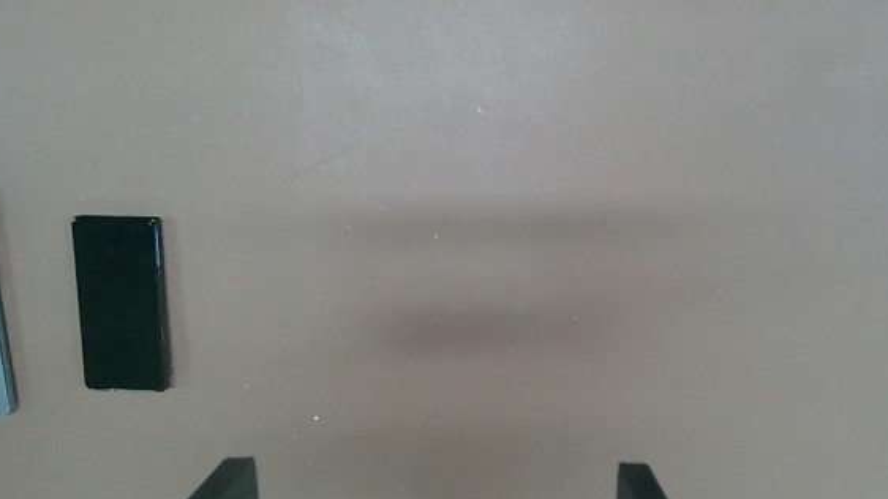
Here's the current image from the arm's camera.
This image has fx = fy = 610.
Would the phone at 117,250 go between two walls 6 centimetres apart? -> No.
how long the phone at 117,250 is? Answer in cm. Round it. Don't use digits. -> Sixteen centimetres.
